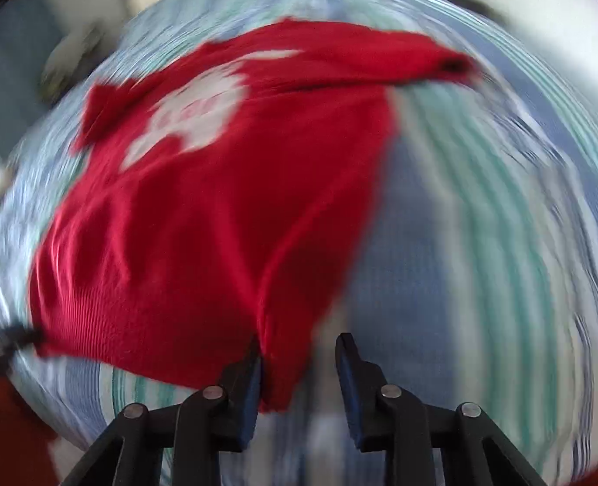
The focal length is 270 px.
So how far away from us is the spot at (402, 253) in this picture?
0.128 m
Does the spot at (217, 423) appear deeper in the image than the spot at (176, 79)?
no
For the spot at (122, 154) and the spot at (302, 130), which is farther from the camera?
the spot at (122, 154)
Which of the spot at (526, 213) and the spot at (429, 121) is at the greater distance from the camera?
the spot at (429, 121)
